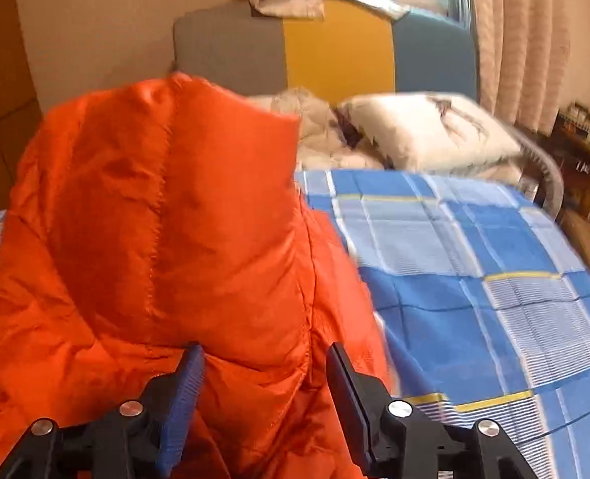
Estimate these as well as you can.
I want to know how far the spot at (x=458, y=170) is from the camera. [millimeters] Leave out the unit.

716

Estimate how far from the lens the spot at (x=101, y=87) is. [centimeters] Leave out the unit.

115.6

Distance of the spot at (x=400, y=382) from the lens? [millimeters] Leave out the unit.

232

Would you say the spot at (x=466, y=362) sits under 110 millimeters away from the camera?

nope

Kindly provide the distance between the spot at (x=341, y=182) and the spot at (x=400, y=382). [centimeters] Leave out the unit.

32.6

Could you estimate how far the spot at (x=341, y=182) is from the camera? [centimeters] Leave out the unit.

48.3

